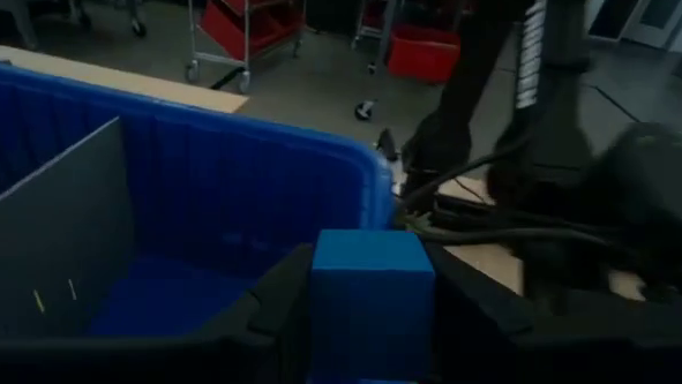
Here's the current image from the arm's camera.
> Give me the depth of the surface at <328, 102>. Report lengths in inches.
Maybe 108.8 inches.
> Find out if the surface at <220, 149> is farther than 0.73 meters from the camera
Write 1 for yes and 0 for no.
0
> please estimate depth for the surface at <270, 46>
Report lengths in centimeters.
Approximately 285.9 centimeters.
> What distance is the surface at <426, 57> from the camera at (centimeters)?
Close to 248.2 centimeters.
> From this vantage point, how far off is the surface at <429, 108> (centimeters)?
Roughly 296.5 centimeters from the viewpoint.
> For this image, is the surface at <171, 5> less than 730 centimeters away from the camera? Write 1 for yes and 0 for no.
1
